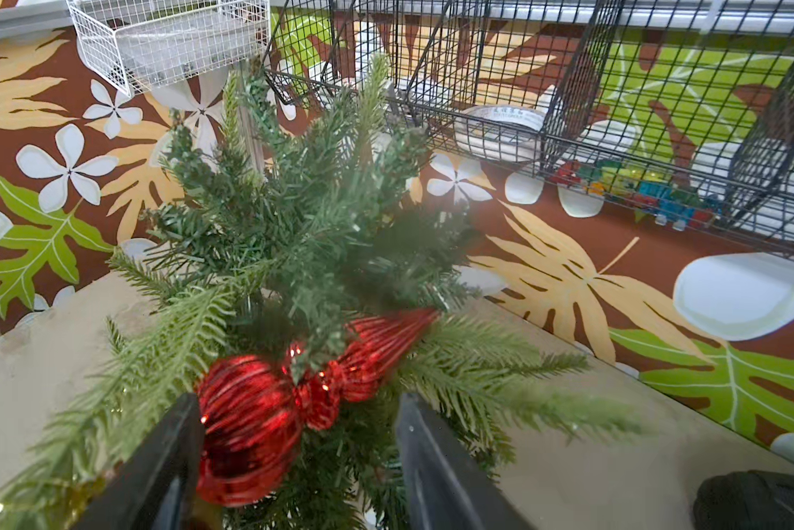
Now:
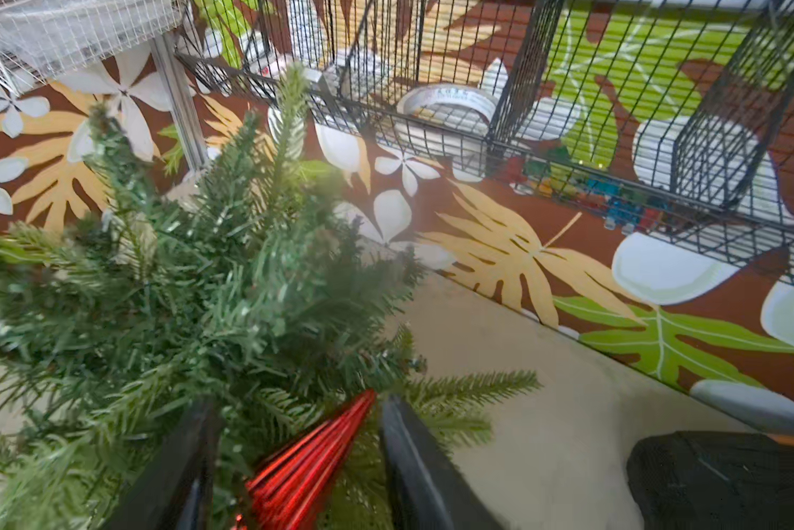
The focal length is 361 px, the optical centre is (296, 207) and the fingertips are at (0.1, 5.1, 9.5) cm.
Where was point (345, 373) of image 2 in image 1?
[408, 300]
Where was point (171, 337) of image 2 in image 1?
[276, 241]
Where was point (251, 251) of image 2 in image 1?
[343, 182]
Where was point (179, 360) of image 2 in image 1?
[282, 256]
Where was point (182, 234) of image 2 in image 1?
[294, 161]
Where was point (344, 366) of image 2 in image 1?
[408, 294]
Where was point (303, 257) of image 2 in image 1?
[398, 155]
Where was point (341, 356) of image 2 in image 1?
[405, 288]
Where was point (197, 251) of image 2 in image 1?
[304, 174]
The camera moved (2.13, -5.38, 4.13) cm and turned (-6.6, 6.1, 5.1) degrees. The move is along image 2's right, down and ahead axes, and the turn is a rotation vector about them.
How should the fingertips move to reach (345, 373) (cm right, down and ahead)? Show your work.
In image 1: (408, 300)
Lens distortion: small
With the camera's turn undone = (408, 300) rotated by (6.6, -6.1, -5.1) degrees = (371, 247)
Disparity in y = 247 - 373 = -126 px
Pixels from centre = 247 - 207 = 40 px
Depth = (focal length * move down - pixels from centre * move ahead) / disparity = (361 * (-5.38) - 40 * 4.13) / (-126) = (-1942.18 - 165.2) / (-126) = -2107.38 / (-126) = 16.7 cm
Right of the camera: about 2.2 cm
Down from the camera: about 7.2 cm
Offset = (right, down, depth) - fingertips = (2.2, 7.2, 16.7) - (0.1, 5.1, 9.5) = (2.1, 2.1, 7.2) cm
Is that point where the fingertips would close? no
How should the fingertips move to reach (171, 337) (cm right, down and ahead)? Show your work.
In image 1: (276, 241)
Lens distortion: small
With the camera's turn undone = (276, 241) rotated by (6.6, -6.1, -5.1) degrees = (239, 203)
Disparity in y = 203 - 337 = -134 px
Pixels from centre = 203 - 207 = -4 px
Depth = (focal length * move down - pixels from centre * move ahead) / disparity = (361 * (-5.38) - (-4) * 4.13) / (-134) = (-1942.18 - (-16.52)) / (-134) = -1925.66 / (-134) = 14.4 cm
Right of the camera: about -5.0 cm
Down from the camera: about 4.8 cm
Offset = (right, down, depth) - fingertips = (-5.0, 4.8, 14.4) - (0.1, 5.1, 9.5) = (-5.1, -0.3, 4.9) cm
Is that point where the fingertips would close? no
